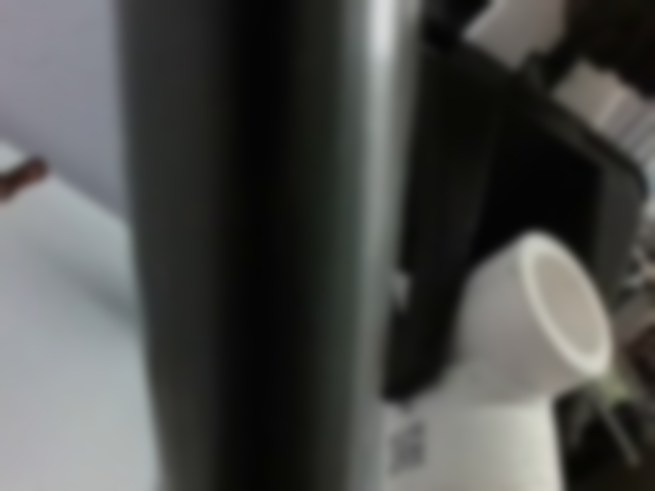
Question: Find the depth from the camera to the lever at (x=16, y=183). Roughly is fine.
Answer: Around 0.51 m

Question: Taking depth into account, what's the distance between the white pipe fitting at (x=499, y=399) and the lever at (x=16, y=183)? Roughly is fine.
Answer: Around 0.49 m

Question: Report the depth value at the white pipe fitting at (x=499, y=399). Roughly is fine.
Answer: Around 0.12 m

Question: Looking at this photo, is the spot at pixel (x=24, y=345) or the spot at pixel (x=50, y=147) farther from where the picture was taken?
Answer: The spot at pixel (x=50, y=147)

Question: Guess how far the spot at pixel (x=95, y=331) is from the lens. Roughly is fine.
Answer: Around 0.63 m

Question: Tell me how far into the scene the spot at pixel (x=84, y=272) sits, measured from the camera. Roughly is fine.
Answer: Around 0.68 m

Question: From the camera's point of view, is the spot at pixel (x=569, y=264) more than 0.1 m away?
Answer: Yes

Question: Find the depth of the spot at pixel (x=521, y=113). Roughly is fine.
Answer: Around 0.17 m

